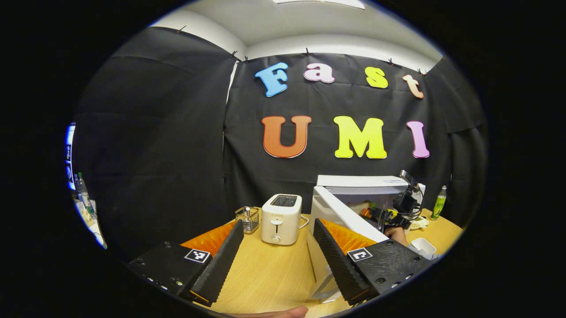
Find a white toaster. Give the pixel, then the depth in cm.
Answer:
[281, 218], 38.2 cm

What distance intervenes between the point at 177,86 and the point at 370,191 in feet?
3.404

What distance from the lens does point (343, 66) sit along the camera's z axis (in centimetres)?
74.7

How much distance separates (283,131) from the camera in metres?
0.813

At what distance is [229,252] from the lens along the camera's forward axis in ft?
0.291

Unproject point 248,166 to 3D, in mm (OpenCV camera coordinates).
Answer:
(-195, 39, 821)

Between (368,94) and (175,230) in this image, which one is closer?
(175,230)

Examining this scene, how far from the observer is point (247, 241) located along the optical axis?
40.6 cm

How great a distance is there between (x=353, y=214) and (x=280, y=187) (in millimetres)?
622

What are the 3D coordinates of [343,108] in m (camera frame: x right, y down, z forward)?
(0.379, -0.361, 0.751)

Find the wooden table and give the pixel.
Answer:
[274, 274]

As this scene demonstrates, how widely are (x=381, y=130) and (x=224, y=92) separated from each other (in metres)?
1.038

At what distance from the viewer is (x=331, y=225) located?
126 millimetres

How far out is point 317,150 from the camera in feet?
2.527

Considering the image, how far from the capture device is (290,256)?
12.98 inches

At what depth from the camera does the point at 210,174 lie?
0.742 metres

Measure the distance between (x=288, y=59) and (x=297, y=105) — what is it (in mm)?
500

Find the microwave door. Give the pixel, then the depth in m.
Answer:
(340,216), 0.188 m

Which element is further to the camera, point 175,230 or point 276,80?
point 276,80

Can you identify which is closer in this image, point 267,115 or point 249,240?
point 249,240
